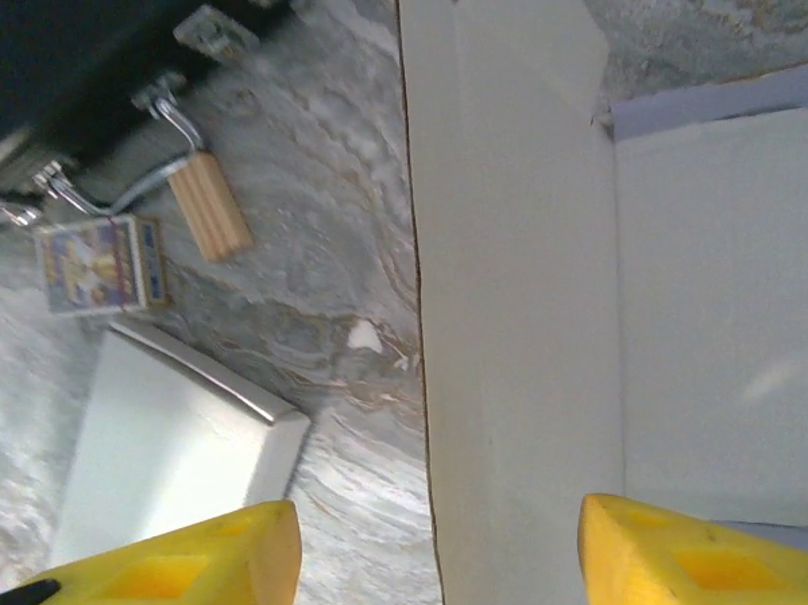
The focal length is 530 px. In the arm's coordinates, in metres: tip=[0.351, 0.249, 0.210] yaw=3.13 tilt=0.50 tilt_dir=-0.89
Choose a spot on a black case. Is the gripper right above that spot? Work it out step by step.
Black case: pixel (76, 59)
Spot straight below the gripper: (558, 369)
Gap right in the picture ≈ -0.231 m
Gap up in the picture ≈ 0.162 m
Picture right, in the arm's axes = (cos(yaw), sin(yaw)) = (cos(3.13), sin(3.13)) = (-1.000, 0.012)
Picture up, in the arm's axes = (-sin(yaw), cos(yaw)) = (-0.012, -1.000)
Move = gap right * picture right + gap up * picture up = -0.231 * (-1.000, 0.012) + 0.162 * (-0.012, -1.000) = (0.229, -0.165) m
Target = tip + move = (0.351, 0.249) + (0.229, -0.165) = (0.580, 0.084) m
Length of the move = sqrt(0.229^2 + (-0.165)^2) = 0.282 m
Lined up (within 0.02 m)? 0.282 >= 0.02, so no
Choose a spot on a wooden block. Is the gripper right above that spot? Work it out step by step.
Wooden block: pixel (198, 185)
Spot straight below the gripper: (558, 369)
Gap right in the picture ≈ -0.206 m
Gap up in the picture ≈ 0.107 m
Picture right, in the arm's axes = (cos(yaw), sin(yaw)) = (cos(3.13), sin(3.13)) = (-1.000, 0.012)
Picture up, in the arm's axes = (-sin(yaw), cos(yaw)) = (-0.012, -1.000)
Move = gap right * picture right + gap up * picture up = -0.206 * (-1.000, 0.012) + 0.107 * (-0.012, -1.000) = (0.205, -0.109) m
Target = tip + move = (0.351, 0.249) + (0.205, -0.109) = (0.556, 0.140) m
Length of the move = sqrt(0.205^2 + (-0.109)^2) = 0.232 m
Lined up (within 0.02 m)? 0.232 >= 0.02, so no
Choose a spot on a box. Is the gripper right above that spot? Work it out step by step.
Box: pixel (103, 268)
Spot straight below the gripper: (558, 369)
Gap right in the picture ≈ -0.285 m
Gap up in the picture ≈ 0.060 m
Picture right, in the arm's axes = (cos(yaw), sin(yaw)) = (cos(3.13), sin(3.13)) = (-1.000, 0.012)
Picture up, in the arm's axes = (-sin(yaw), cos(yaw)) = (-0.012, -1.000)
Move = gap right * picture right + gap up * picture up = -0.285 * (-1.000, 0.012) + 0.060 * (-0.012, -1.000) = (0.284, -0.063) m
Target = tip + move = (0.351, 0.249) + (0.284, -0.063) = (0.635, 0.186) m
Length of the move = sqrt(0.284^2 + (-0.063)^2) = 0.291 m
Lined up (within 0.02 m)? 0.291 >= 0.02, so no
